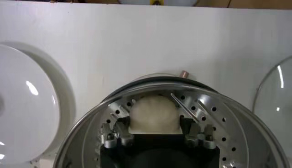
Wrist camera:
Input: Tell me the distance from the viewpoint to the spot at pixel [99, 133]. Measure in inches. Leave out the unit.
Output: 10.2
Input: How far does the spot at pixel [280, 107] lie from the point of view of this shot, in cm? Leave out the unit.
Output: 37.9
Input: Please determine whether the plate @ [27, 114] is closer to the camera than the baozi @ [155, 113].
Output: no
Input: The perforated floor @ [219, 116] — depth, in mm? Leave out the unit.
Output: 241
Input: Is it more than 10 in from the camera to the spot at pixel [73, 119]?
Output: yes
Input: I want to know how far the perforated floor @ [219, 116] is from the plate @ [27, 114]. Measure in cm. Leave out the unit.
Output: 47.7
